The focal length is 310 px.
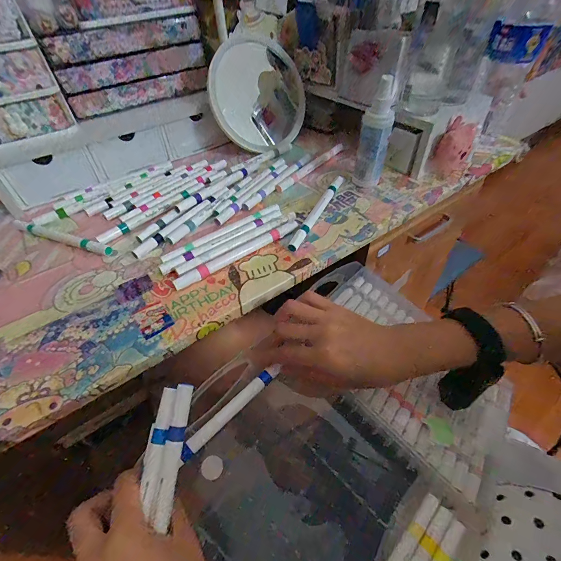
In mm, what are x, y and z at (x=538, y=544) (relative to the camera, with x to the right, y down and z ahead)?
(212, 217, 258)

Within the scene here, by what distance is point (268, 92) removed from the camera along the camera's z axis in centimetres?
64.5

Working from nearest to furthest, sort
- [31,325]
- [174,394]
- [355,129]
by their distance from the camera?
[174,394] < [31,325] < [355,129]

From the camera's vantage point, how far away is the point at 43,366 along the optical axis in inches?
11.02

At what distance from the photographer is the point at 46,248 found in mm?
393

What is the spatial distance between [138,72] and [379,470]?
2.053 ft

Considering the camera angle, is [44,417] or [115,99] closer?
[44,417]

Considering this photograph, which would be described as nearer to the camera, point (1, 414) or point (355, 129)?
point (1, 414)

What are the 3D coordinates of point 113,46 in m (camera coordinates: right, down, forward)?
(-0.242, -0.338, 0.453)

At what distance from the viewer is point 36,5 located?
1.260 ft

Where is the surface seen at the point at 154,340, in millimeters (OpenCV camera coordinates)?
(-117, 56, 291)

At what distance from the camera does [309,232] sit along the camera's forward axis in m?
0.385

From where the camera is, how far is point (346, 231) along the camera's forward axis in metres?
0.388

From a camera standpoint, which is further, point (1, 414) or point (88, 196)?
point (88, 196)

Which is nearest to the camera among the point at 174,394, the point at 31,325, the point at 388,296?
the point at 174,394

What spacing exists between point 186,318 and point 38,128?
35.8 cm

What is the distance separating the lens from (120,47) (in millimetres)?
459

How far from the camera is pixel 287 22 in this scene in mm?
518

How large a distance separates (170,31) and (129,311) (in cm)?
44.6

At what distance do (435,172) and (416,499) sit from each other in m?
0.413

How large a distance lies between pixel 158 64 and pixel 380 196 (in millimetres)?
407

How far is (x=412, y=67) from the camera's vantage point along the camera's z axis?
476mm

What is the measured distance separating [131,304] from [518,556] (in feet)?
1.323
